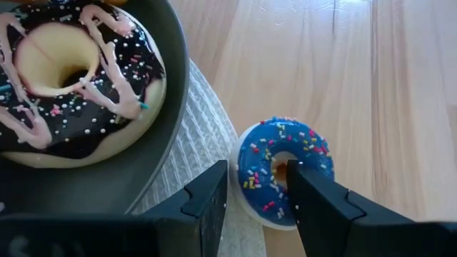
On a mirror-reversed display of this view, which side of the chocolate donut at (83, 88) would the blue-iced sprinkled donut at (280, 140) show up on, left or right?
Answer: left
From the camera's view, which side of the chocolate donut at (83, 88) faces away from the blue-iced sprinkled donut at (280, 140), right or left, so a sideways reach there won't hit the blue-iced sprinkled donut at (280, 140)?
Answer: left
